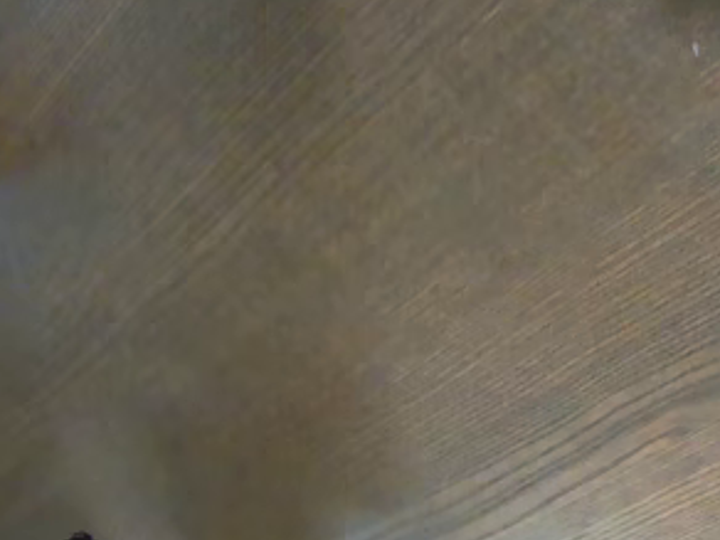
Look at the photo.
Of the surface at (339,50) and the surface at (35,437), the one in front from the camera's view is the surface at (339,50).
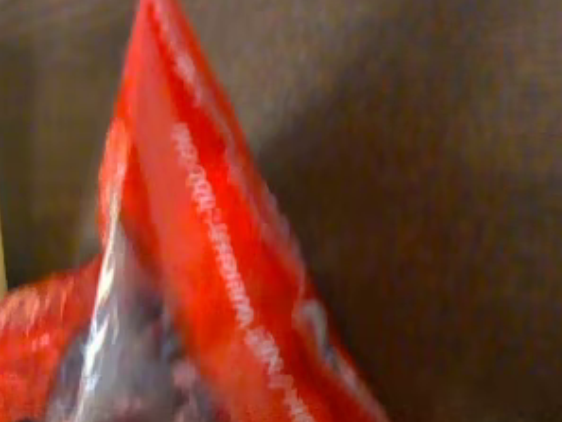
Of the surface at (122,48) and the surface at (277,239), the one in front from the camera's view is the surface at (277,239).
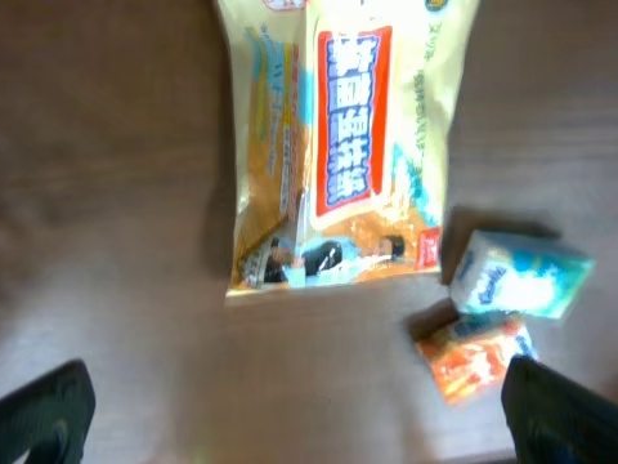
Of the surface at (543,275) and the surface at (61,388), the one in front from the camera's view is the surface at (61,388).
